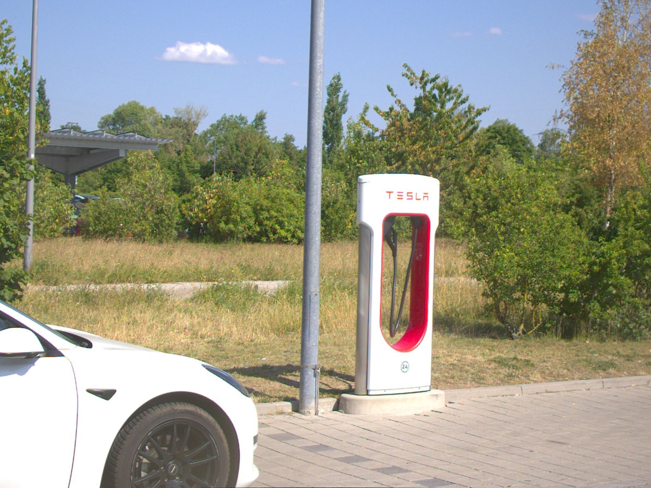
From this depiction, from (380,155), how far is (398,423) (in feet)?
104

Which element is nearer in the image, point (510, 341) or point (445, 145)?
point (510, 341)

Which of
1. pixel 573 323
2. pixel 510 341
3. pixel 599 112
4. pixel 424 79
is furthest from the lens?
pixel 424 79

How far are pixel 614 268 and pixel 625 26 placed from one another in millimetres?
22123

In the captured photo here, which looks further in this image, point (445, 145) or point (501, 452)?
point (445, 145)

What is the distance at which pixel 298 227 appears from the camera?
121ft

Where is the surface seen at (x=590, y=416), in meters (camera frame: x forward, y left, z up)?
(11.15, -2.11, -1.37)

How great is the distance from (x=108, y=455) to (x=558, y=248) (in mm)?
8909

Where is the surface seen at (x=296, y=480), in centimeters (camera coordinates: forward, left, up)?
(847, 17, -143)

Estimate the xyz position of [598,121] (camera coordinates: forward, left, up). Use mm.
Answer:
(36816, -7184, 3200)

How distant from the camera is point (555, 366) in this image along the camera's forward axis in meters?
13.1

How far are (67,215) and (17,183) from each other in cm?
2397

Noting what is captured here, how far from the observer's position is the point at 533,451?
959cm

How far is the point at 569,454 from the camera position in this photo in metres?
9.51

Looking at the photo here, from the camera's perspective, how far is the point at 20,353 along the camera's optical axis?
6274mm

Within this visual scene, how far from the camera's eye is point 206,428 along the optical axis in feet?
22.4

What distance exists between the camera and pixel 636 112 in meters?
35.6

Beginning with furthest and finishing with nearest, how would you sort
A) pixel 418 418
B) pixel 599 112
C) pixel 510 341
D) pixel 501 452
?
pixel 599 112, pixel 510 341, pixel 418 418, pixel 501 452

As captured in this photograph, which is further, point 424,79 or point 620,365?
point 424,79

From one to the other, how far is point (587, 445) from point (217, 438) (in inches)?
153

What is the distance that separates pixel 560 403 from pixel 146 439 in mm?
5651

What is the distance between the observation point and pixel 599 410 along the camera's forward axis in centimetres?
1132

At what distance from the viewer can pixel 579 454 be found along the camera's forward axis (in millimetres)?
9537
